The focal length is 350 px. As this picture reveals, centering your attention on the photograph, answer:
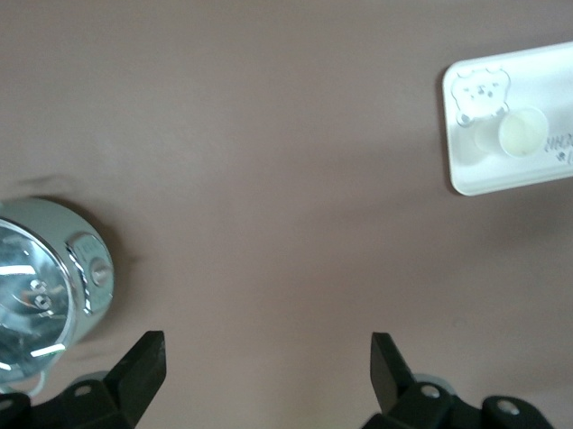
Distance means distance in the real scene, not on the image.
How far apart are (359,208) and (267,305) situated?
23.6 centimetres

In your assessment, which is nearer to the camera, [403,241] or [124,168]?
[124,168]

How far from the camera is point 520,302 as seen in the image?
653 mm

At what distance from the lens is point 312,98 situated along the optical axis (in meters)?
0.571

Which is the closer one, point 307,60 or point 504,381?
point 307,60

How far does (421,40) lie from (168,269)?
57.0cm

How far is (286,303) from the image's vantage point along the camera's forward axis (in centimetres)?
62.5

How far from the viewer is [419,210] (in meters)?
0.612

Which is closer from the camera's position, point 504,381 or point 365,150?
point 365,150

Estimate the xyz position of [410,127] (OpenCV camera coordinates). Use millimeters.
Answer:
(209, -147, 588)

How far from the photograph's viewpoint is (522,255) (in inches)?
25.10

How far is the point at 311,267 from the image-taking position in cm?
61.7

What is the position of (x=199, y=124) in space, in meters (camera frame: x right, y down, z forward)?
(-0.140, -0.145, 0.567)

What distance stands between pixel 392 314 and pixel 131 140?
1.791 ft

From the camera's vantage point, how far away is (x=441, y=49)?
0.570m

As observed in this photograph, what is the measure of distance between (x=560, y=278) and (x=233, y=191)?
0.632 meters

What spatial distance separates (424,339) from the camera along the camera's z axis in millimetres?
653

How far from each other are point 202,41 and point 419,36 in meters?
0.347

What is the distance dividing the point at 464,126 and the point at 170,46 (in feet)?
1.628

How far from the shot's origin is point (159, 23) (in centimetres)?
54.0

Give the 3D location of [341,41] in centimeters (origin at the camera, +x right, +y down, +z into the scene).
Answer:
(8.8, -27.6, 55.9)
